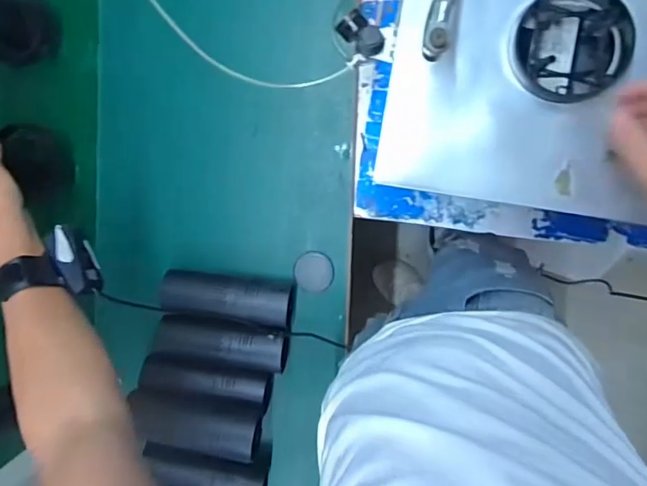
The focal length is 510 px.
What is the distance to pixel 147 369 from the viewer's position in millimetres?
640

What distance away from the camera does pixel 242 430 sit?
63.5cm

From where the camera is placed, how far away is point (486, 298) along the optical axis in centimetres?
62.7

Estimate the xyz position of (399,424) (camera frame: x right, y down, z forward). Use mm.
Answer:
(56, 134, 394)

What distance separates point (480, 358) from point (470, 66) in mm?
271

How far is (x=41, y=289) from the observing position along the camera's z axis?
455 mm

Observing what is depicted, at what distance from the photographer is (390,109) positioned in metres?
0.508

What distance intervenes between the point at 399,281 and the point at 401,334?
0.787 metres

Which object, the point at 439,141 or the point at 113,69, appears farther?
the point at 113,69

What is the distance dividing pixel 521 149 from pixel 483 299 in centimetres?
20.3

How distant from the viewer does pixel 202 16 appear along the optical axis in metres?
0.647

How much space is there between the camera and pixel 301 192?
2.199 ft

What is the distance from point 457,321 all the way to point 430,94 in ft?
0.769

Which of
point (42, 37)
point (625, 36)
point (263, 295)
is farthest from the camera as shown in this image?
point (42, 37)

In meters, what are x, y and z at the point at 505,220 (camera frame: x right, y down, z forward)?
(0.225, -0.030, 0.639)

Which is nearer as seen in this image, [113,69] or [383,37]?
[383,37]

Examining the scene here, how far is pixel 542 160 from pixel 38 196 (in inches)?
26.39

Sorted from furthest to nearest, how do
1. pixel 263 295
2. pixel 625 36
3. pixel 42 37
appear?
pixel 42 37, pixel 263 295, pixel 625 36

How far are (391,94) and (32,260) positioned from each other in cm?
38.7

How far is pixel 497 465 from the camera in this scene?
0.316 meters

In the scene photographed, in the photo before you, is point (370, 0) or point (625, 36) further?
point (370, 0)

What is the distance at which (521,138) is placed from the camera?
497 millimetres

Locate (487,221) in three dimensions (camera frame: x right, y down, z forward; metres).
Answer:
(0.204, -0.028, 0.642)
